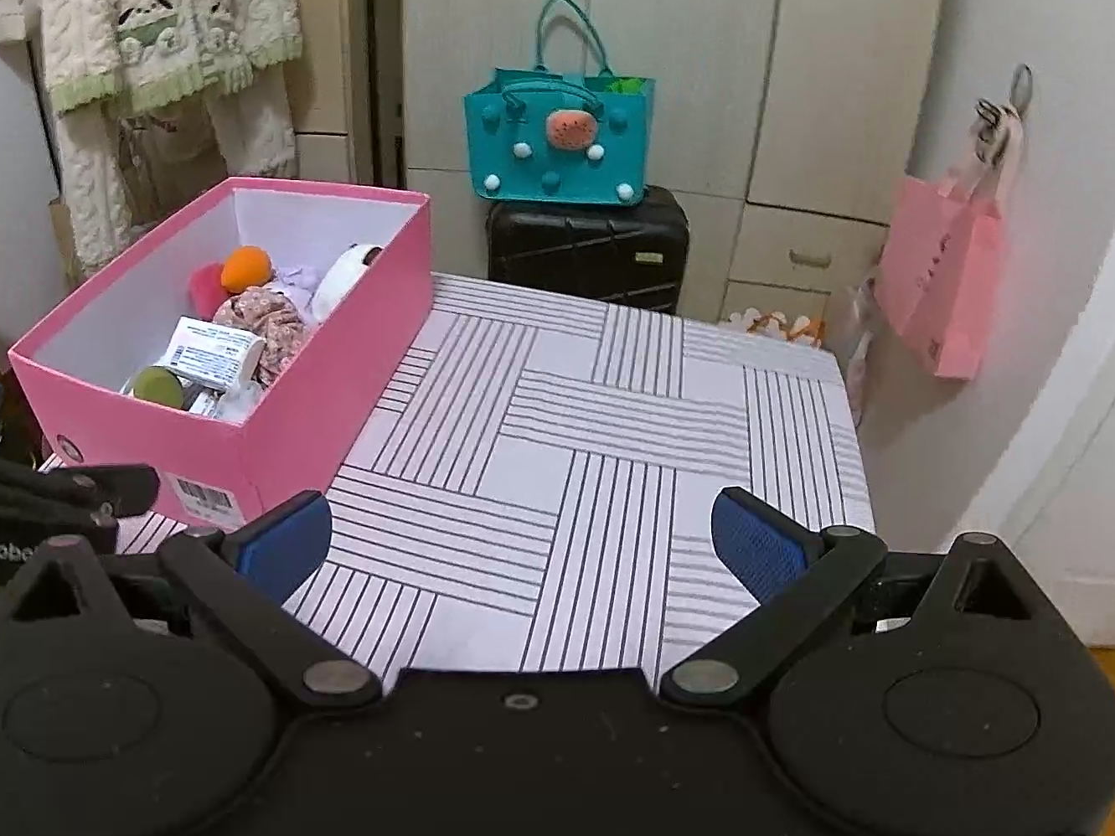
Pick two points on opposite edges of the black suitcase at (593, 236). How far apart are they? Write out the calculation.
True size ~ 35.1 cm
Opposite edges: (487, 217), (687, 254)
Size in the image = sqrt((687 - 487)**2 + (254 - 217)**2) = 203 px
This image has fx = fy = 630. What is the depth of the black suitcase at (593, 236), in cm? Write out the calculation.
Depth = focal length * true size / size in the image = 630 * 35.1 / 203 = 108.9 cm
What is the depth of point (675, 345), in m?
0.530
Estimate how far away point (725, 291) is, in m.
1.323
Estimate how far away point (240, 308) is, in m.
0.424
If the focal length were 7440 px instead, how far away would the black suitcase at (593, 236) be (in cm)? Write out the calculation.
Depth = focal length * true size / size in the image = 7440 * 35.1 / 203 = 1286.4 cm
